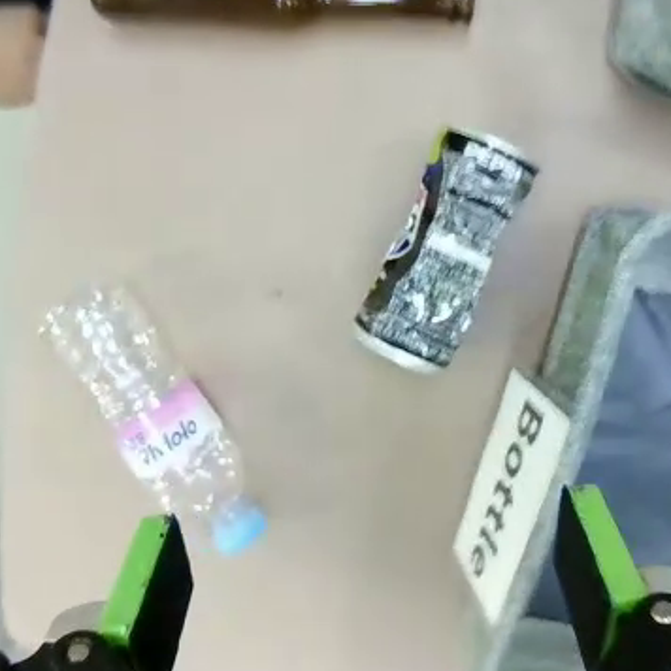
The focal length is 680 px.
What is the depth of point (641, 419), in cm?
32.5
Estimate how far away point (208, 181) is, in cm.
36.3
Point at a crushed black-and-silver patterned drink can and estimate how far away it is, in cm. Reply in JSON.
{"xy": [415, 315], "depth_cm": 30.4}
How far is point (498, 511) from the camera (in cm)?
32.1
